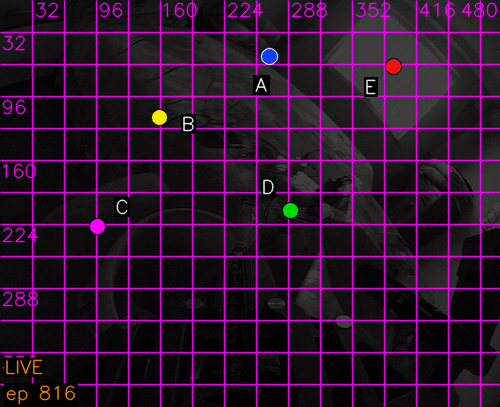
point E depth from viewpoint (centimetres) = 190.5
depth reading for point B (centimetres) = 41.8
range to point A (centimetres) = 232.7
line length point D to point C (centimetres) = 35.8
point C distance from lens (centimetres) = 23.2
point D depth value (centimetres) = 45.2
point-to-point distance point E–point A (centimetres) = 166.0
